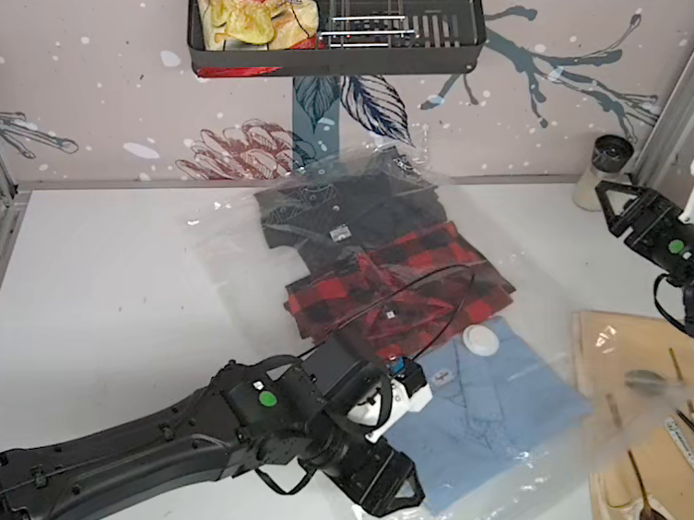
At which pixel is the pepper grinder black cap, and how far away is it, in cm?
(610, 154), 111.6 cm
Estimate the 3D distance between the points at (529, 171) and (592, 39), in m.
0.273
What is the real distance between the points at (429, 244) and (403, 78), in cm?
28.6
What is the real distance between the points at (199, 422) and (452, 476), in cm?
47.0
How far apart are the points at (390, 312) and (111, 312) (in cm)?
44.3
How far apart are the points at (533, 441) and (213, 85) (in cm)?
74.3
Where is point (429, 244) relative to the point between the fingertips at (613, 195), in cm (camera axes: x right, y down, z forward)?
-17.8, 6.5, 25.9
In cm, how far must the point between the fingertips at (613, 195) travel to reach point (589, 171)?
32.9
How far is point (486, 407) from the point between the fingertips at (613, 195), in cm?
33.0
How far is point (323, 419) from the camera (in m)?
0.636
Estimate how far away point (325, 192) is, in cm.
116.3
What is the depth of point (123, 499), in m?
0.480
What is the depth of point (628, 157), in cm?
111.6
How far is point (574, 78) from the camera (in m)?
1.156
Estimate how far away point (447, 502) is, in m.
0.845
